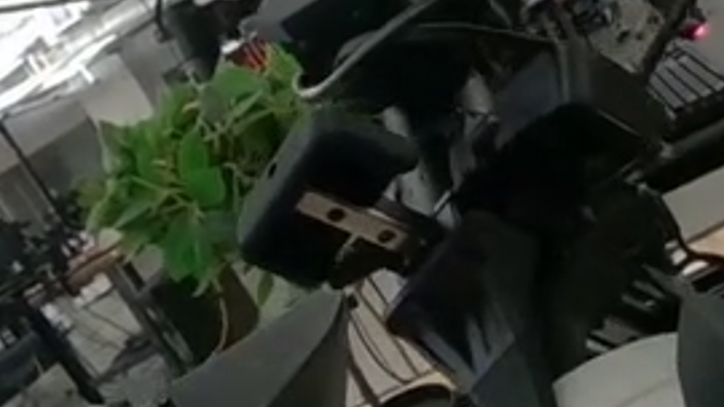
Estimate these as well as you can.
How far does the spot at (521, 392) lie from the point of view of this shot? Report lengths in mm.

259

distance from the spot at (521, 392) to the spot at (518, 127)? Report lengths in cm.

9.3

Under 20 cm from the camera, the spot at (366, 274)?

No.

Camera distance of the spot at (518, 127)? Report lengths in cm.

29.9

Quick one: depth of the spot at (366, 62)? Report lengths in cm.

33.4

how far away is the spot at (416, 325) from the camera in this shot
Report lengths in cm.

29.7

